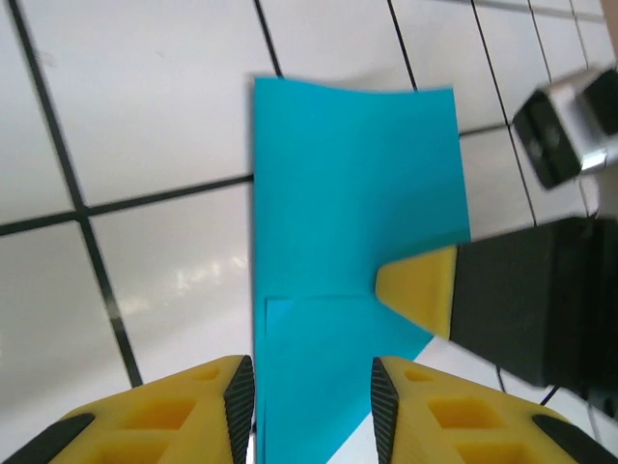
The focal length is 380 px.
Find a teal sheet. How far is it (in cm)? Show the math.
Pixel: (348, 203)
Edge pixels: (361, 91), (361, 421)
Apparent size = 421 - 91 = 330 px
Actual size ~ 16.6 cm
Distance = focal length * actual size / apparent size = 380 * 16.6 / 330 = 19.1 cm
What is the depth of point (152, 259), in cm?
14.4
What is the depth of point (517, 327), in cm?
13.0
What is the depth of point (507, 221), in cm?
27.9
